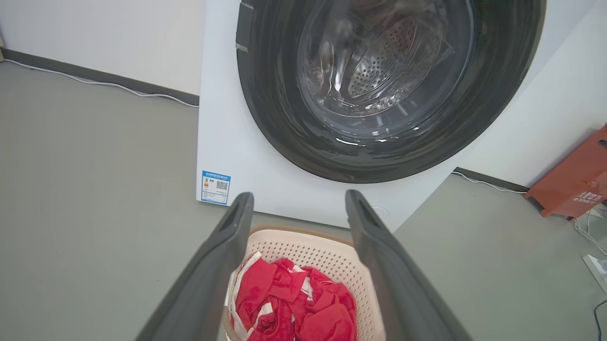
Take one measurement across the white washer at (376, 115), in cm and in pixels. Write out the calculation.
Actual size ≈ 60.8 cm
Edges: (199, 115), (497, 115)
Size in the image = 497 − 199 = 298 px
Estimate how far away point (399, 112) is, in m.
0.517
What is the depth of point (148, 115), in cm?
86.5
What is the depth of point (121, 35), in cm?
84.3
